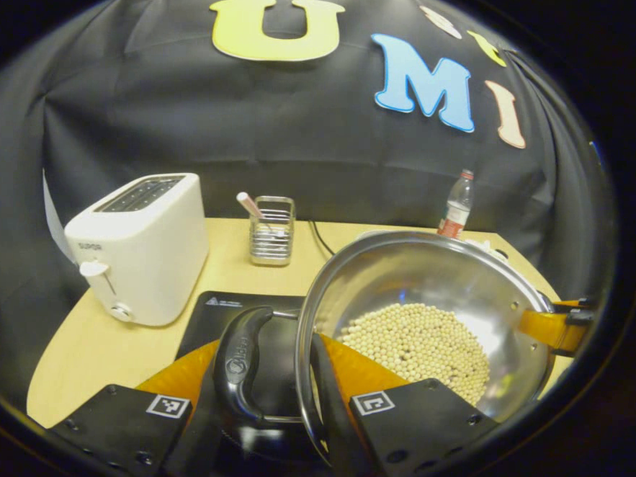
Input: How far back from the lens is the induction cooktop at (213, 321)?
Output: I'd say 22.1 cm.
Input: In this picture, how far from the camera is the spot at (230, 205)?
Output: Roughly 55.0 cm from the viewpoint.
Input: By how much does the camera's distance to the spot at (217, 137) exceed its distance to the spot at (83, 266)?
Output: 29.9 cm more distance.
Input: Camera distance of the spot at (106, 297)?
Output: Estimated at 18.8 cm.
Input: For my depth test, please say which of the spot at (102, 137) and the spot at (371, 371) is the farther object.
Output: The spot at (102, 137), by depth.
Input: camera to the spot at (307, 289) distance pls
Output: That's 38.0 cm.
